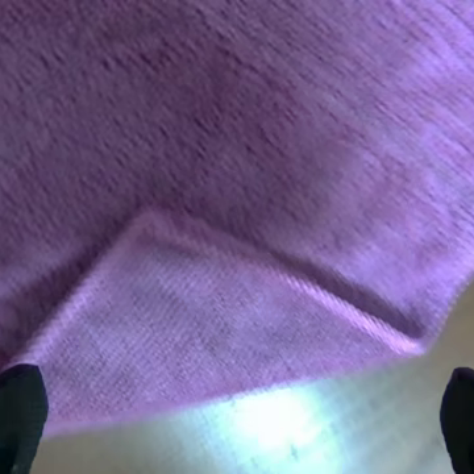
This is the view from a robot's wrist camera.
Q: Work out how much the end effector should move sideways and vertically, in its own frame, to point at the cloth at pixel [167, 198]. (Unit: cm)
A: Left: 2.2 centimetres, up: 2.5 centimetres
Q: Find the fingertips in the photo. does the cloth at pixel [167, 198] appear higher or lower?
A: Higher
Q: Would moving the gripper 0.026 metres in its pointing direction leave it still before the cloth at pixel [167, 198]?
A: Yep
